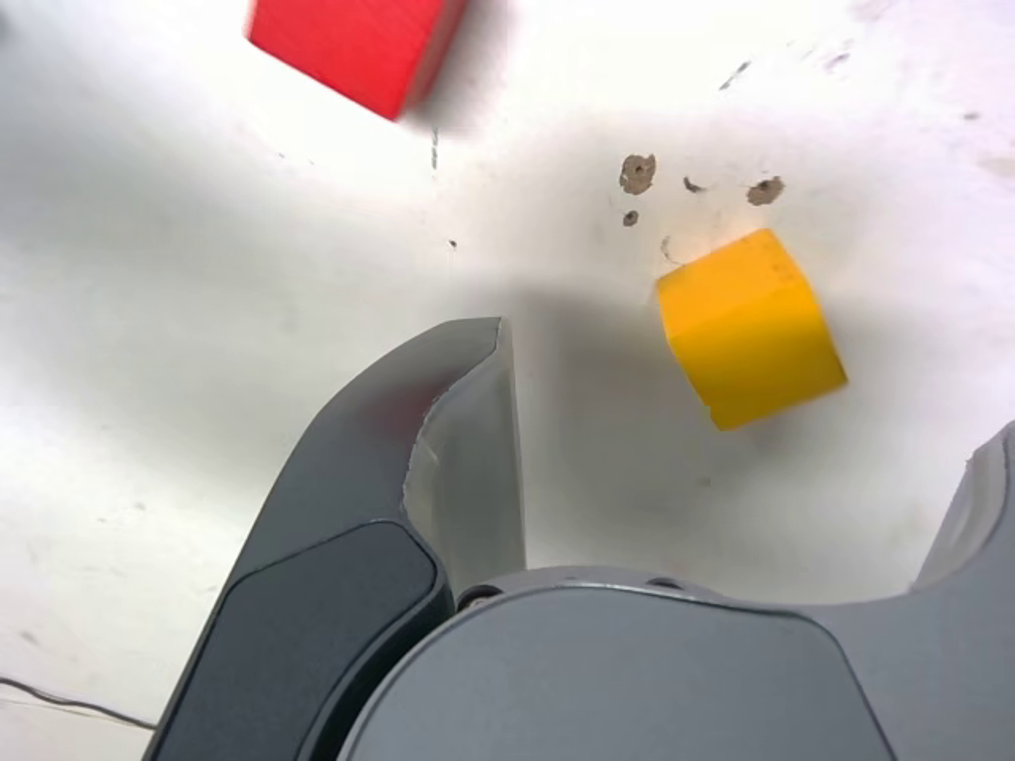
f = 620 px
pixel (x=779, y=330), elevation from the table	4 centimetres
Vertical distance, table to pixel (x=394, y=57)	4 centimetres
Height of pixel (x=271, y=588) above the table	16 centimetres
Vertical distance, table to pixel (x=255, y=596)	16 centimetres
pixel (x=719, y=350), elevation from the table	4 centimetres
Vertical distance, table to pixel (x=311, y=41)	4 centimetres
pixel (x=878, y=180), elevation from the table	0 centimetres
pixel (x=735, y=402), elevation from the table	4 centimetres
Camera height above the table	20 centimetres
